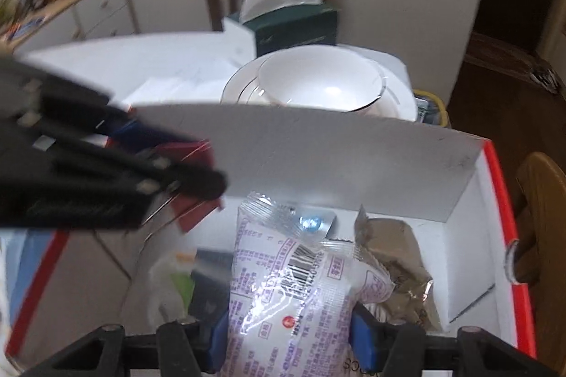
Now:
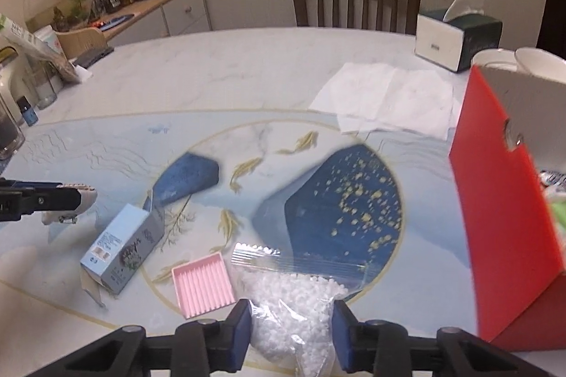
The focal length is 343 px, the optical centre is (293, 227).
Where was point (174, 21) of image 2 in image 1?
[87, 19]
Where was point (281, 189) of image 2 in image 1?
hidden
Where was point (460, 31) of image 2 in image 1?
[250, 33]
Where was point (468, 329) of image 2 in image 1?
hidden
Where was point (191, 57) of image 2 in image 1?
hidden
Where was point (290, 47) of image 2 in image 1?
[120, 61]
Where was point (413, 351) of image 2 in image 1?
on the gripper
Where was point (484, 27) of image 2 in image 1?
[299, 22]
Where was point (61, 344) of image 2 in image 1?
out of view
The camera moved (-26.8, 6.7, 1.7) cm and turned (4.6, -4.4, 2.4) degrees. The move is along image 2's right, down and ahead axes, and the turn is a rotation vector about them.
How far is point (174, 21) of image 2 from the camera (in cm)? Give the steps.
In image 1: (87, 19)
Lens distortion: too large to triangulate
Depth by eye ≈ 94.3 cm
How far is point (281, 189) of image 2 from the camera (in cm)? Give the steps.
In image 1: hidden, so can't triangulate
Depth by eye ≈ 31.6 cm
